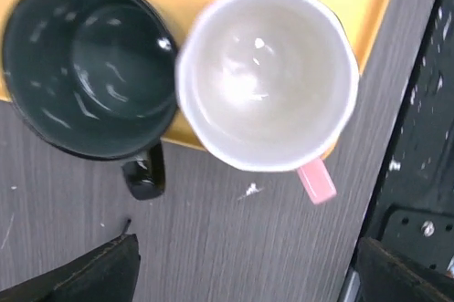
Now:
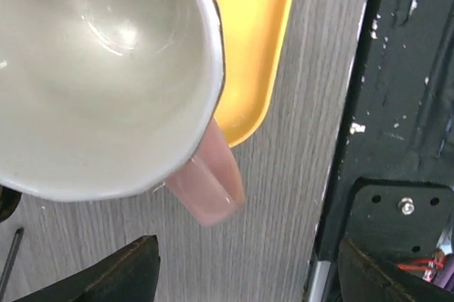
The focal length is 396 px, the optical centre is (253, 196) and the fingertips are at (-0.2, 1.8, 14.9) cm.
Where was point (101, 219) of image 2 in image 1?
[192, 218]
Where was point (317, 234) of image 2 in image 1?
[355, 248]
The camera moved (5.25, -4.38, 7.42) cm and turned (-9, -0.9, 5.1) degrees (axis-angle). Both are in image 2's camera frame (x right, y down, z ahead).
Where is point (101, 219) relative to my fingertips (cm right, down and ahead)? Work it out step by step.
Match in image 1: (192, 218)
Lens distortion: small
With the camera's turn undone = (192, 218) rotated by (9, 0.9, -5.1) degrees = (198, 161)
Disparity in x = 198 - 101 = 97 px
Pixels from centre = 198 - 253 = -55 px
Depth = (focal length · move right - pixels from centre · move ahead) / disparity = (396 · 5.25 - (-55) · 7.42) / 97 = (2079 - (-408.1)) / 97 = 2487.1 / 97 = 25.6 cm
Right of the camera = (x - centre x) · depth / focal length = (101 - 253) · 25.6 / 396 = -9.8 cm
Down from the camera = (y - centre y) · depth / focal length = (219 - 196) · 25.6 / 396 = 1.5 cm
Offset = (right, down, depth) - fingertips = (-9.8, 1.5, 25.6) - (-0.2, 1.8, 14.9) = (-9.6, -0.3, 10.7) cm
Is that point where the fingertips would close? no
